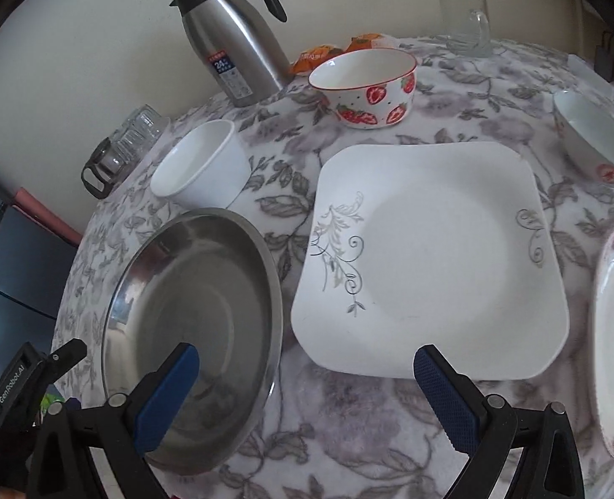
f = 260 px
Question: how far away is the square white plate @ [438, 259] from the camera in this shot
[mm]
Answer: 153 mm.

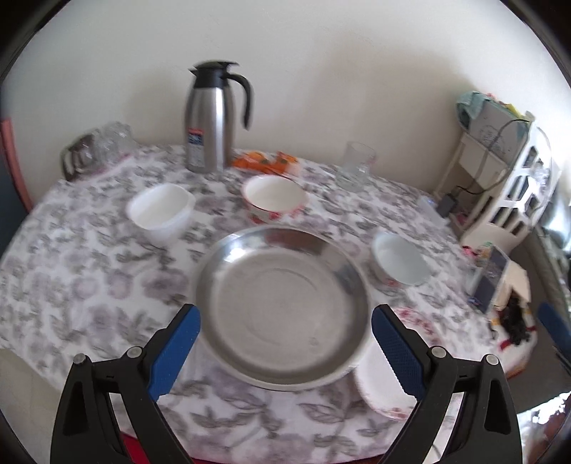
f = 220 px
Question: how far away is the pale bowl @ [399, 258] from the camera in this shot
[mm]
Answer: 371 mm.

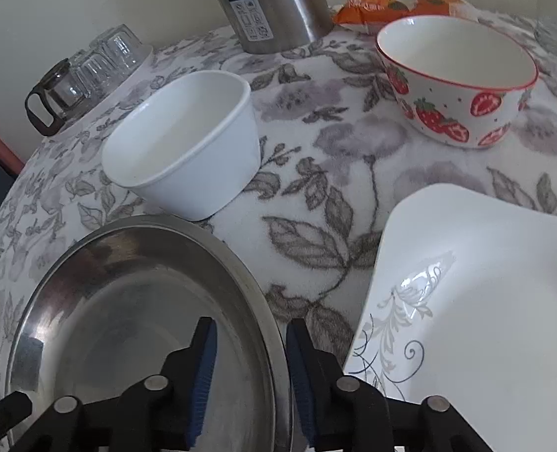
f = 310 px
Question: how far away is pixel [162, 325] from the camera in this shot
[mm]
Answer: 172 mm.

